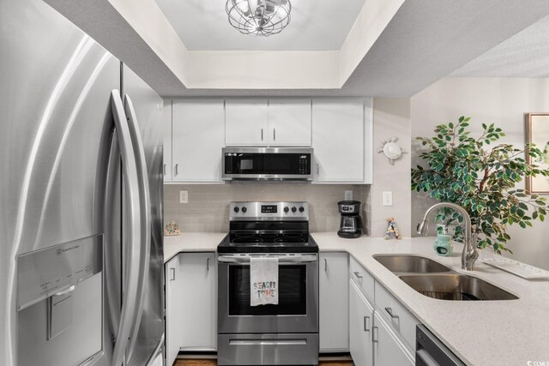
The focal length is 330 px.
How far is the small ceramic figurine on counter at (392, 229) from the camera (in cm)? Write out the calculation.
Edges: (392, 217), (392, 238)
Real size ≈ 18.1 cm
Size in the image = 238 - 217 = 21 px
Distance = focal length · real size / size in the image = 330 · 18.1 / 21 = 284.4 cm
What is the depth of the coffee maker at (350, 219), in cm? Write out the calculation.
Edges: (350, 200), (350, 238)
Real size ≈ 33.3 cm
Size in the image = 238 - 200 = 38 px
Distance = focal length · real size / size in the image = 330 · 33.3 / 38 = 289.2 cm
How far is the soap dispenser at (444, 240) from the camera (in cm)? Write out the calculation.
Edges: (443, 224), (443, 256)
Real size ≈ 20.8 cm
Size in the image = 256 - 224 = 32 px
Distance = focal length · real size / size in the image = 330 · 20.8 / 32 = 214.5 cm
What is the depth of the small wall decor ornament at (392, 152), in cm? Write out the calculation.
Edges: (383, 140), (400, 158)
Real size ≈ 21.4 cm
Size in the image = √((400 - 383)² + (158 - 140)²) = 25 px
Distance = focal length · real size / size in the image = 330 · 21.4 / 25 = 282.5 cm
